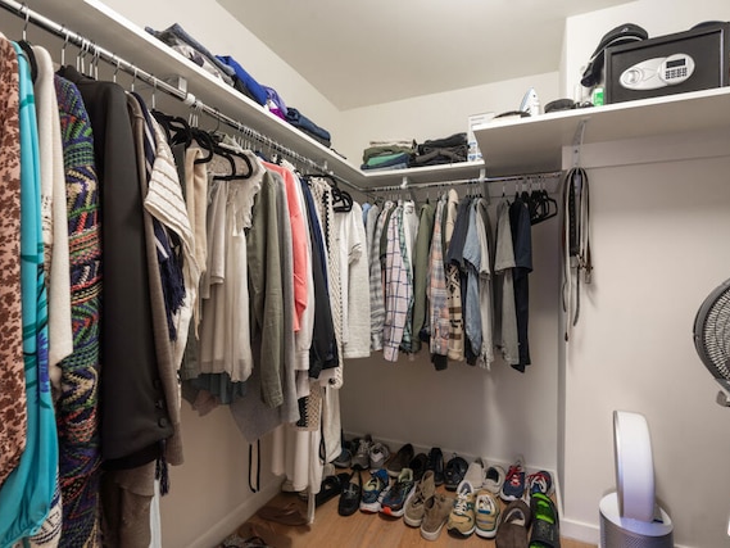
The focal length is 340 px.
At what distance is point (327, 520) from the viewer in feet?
5.55

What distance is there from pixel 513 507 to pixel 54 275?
1956 millimetres

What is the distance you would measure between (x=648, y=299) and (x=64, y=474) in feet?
6.28

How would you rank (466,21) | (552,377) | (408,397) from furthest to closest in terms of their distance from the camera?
(408,397) → (552,377) → (466,21)

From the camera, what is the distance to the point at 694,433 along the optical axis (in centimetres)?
134

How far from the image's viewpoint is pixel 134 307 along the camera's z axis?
636 mm

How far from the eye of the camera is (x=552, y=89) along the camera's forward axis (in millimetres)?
1969

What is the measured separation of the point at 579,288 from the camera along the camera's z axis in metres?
1.49

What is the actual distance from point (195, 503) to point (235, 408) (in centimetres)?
66

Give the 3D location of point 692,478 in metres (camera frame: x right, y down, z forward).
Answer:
(1.36, 0.84, 1.34)

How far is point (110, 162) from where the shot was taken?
65cm

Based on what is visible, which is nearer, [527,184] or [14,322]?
[14,322]

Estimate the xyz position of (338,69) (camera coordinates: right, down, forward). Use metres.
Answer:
(-0.16, -1.25, 2.08)

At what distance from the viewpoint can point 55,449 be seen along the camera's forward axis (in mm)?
522

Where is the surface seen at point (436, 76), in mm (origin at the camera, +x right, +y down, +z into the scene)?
(451, -1221, 2073)

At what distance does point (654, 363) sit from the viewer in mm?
1388

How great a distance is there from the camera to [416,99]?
91.2 inches

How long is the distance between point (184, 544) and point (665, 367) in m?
2.14

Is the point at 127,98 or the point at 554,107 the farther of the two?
the point at 554,107

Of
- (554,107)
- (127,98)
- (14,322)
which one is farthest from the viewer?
(554,107)

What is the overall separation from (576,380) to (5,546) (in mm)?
1776

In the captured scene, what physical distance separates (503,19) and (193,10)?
1.41 m

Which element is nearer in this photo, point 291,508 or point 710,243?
point 710,243
